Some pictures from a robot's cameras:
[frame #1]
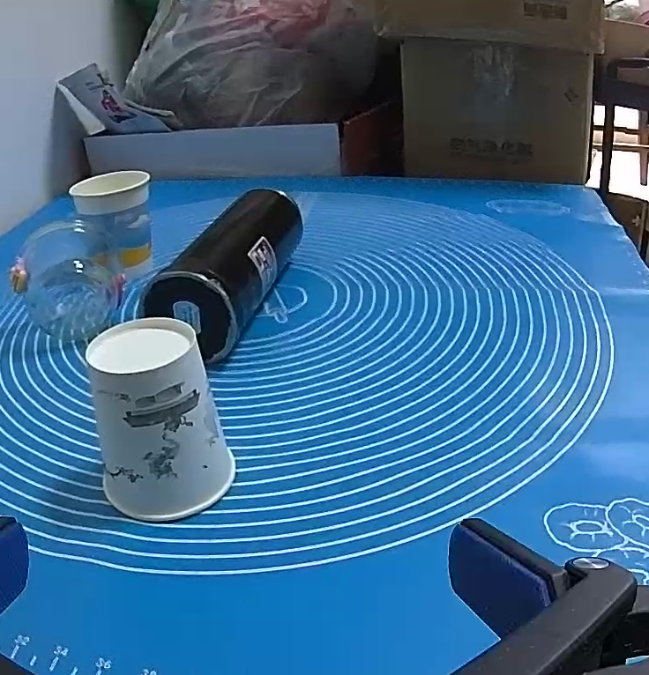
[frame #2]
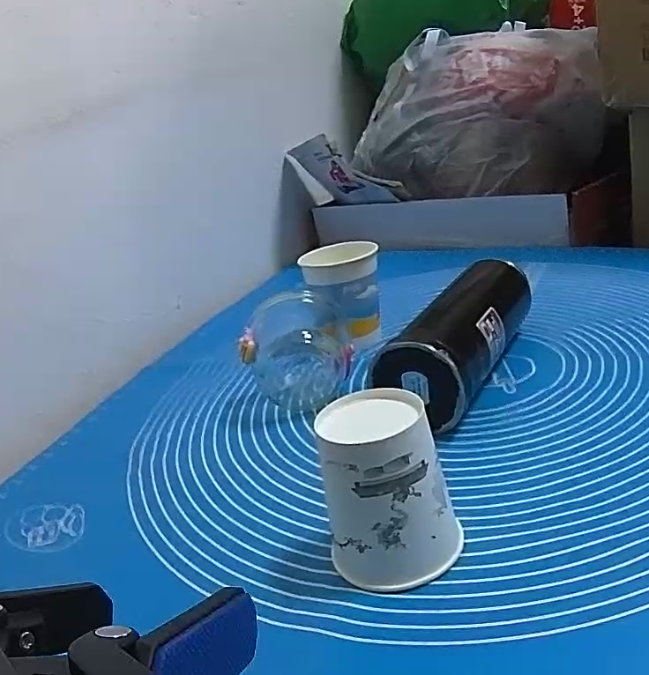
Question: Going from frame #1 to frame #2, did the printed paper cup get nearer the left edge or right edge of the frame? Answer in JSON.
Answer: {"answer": "right edge"}

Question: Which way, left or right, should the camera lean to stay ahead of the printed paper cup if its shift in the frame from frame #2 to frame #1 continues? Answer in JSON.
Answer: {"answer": "left"}

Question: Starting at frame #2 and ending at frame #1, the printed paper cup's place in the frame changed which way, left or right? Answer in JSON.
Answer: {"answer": "left"}

